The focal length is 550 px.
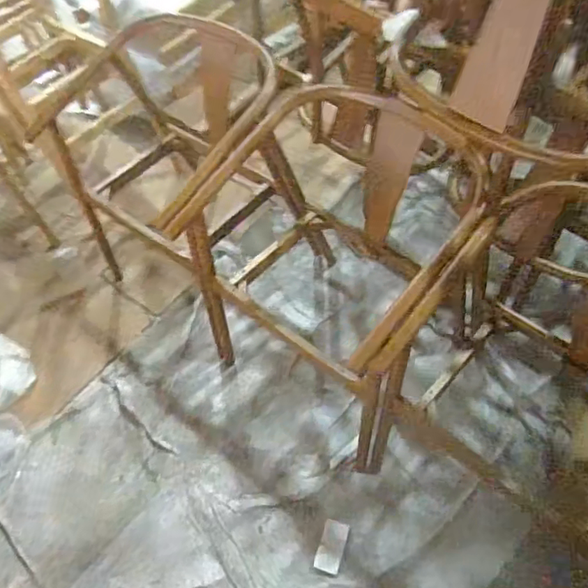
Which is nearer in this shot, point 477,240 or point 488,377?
point 477,240

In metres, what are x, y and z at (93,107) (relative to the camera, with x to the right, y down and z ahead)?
(-0.797, -0.741, 2.209)

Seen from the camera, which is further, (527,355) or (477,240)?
(527,355)

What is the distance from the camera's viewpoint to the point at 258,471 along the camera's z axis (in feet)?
4.797

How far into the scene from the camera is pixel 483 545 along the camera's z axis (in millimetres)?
1327

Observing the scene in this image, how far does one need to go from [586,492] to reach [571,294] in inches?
19.46

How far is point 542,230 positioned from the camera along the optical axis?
4.845ft

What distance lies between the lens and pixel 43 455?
1.521 m

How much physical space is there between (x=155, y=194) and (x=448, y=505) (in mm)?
1337

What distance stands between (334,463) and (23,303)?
3.913ft

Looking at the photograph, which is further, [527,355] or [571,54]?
[527,355]

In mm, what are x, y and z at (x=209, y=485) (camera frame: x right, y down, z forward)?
(-229, 521, 1481)

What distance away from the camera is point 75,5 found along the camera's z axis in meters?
2.342

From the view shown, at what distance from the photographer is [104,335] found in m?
1.822

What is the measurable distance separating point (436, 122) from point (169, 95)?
1.280m

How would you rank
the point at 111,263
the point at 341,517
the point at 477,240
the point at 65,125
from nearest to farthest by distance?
the point at 477,240, the point at 341,517, the point at 111,263, the point at 65,125

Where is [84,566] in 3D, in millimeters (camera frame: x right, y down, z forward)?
(-547, 713, 1429)

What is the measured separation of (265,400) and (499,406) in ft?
2.146

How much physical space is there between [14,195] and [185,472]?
4.028ft

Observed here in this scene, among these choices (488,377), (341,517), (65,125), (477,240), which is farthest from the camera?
(65,125)

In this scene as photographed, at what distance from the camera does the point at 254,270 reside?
4.562 feet

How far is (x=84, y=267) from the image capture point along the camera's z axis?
1.943m

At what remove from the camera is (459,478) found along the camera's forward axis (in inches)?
54.65
